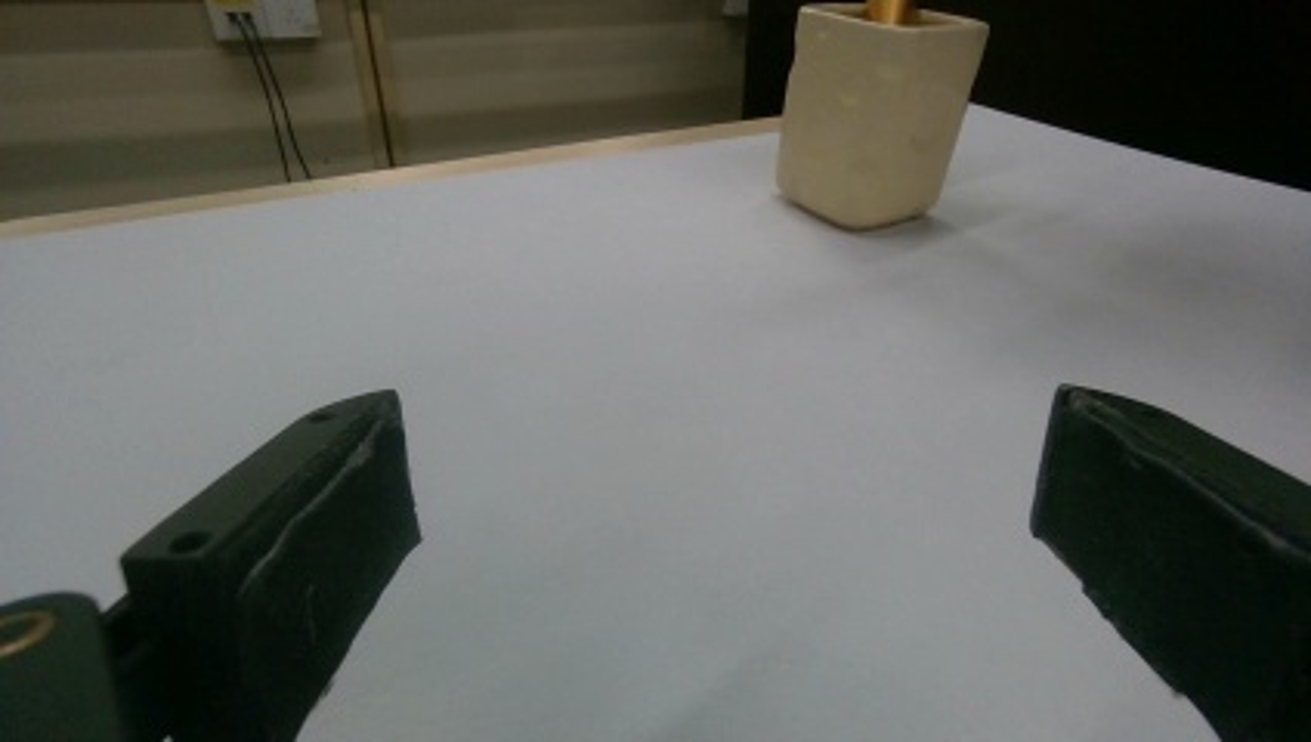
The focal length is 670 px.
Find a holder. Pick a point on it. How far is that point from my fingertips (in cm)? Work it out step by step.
Where the fingertips would meet: at (713, 416), depth ≈ 11.4 cm
Holder: at (879, 119), depth ≈ 35.0 cm
Forward = object depth - fingertip depth = 35.0 - 11.4 = 23.6 cm
Right of the fingertips ≈ 10.7 cm
Down from the fingertips ≈ -14.0 cm
Total distance = sqrt(forward^2 + right^2 + down^2) = sqrt(23.6^2 + 10.7^2 + (-14.0)^2) = 29.5 cm
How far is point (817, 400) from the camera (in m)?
0.256
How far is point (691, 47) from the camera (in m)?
1.723
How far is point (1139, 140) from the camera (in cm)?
83.4
